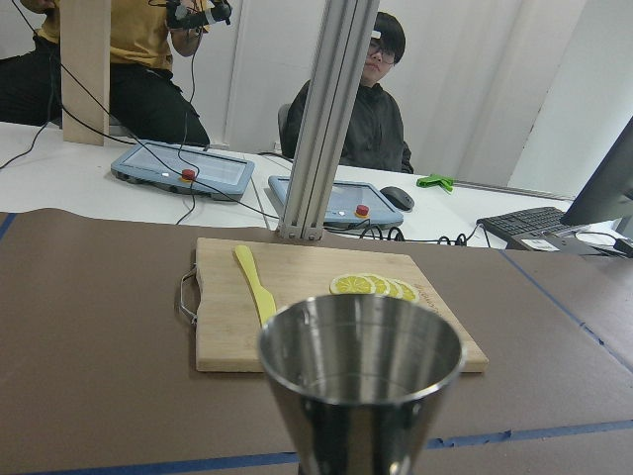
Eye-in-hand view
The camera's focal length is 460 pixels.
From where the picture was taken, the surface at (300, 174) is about 67 cm away.
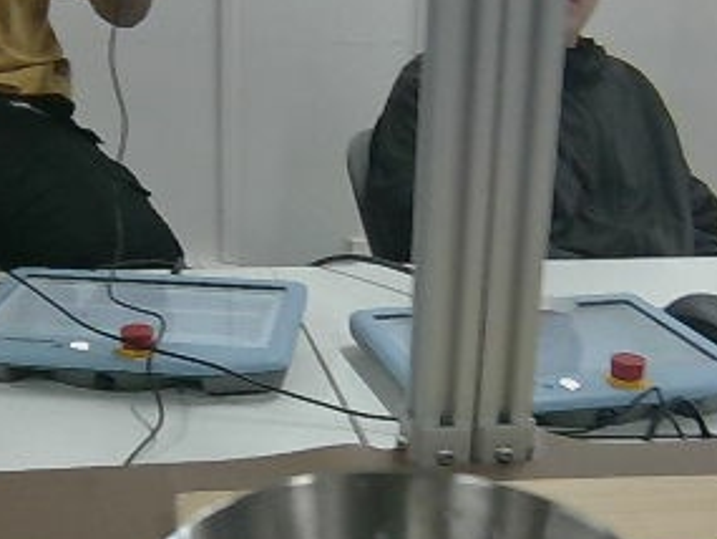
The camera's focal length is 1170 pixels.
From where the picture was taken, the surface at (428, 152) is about 57 cm away.
